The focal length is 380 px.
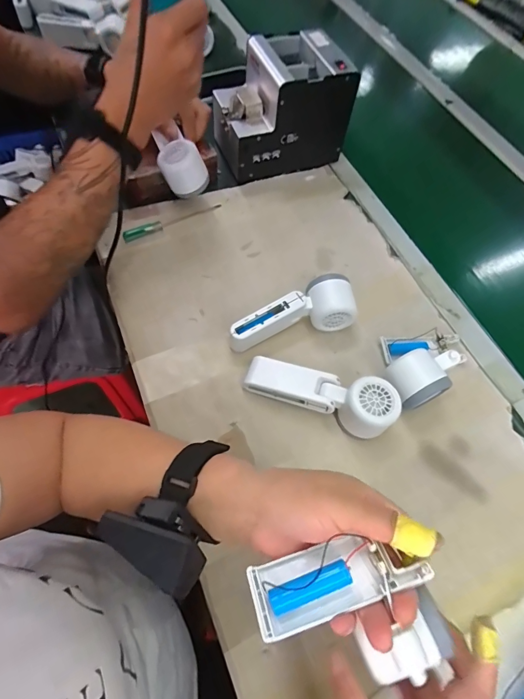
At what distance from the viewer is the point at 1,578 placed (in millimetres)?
226

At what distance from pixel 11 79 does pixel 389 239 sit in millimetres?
629

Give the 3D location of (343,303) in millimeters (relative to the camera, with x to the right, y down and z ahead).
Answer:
(96, -54, 444)

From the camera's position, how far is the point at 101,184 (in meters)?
0.39

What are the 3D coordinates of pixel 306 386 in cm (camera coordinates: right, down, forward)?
(4.9, 4.1, 41.7)

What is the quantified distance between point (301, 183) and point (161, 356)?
1.199 feet

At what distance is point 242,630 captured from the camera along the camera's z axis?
1.097 ft

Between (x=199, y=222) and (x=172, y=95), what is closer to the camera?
(x=172, y=95)

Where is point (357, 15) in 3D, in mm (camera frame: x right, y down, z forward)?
(287, -1002, 1134)

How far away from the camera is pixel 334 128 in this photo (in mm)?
565

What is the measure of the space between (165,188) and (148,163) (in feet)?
0.15

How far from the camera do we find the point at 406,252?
1.812 ft

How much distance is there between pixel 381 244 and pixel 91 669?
0.56 m

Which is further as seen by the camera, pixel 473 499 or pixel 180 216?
pixel 180 216

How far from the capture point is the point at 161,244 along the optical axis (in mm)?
523

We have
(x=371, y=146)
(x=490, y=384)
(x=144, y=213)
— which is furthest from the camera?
(x=371, y=146)

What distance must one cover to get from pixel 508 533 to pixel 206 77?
2.653ft

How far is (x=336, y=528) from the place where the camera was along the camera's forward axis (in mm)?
230

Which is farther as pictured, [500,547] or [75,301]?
[75,301]

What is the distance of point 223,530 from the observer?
0.26 metres

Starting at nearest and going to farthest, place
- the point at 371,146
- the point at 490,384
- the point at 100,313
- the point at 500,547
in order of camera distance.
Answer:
the point at 500,547 < the point at 490,384 < the point at 100,313 < the point at 371,146

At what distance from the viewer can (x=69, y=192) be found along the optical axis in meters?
0.38

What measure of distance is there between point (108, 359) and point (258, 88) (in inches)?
18.93
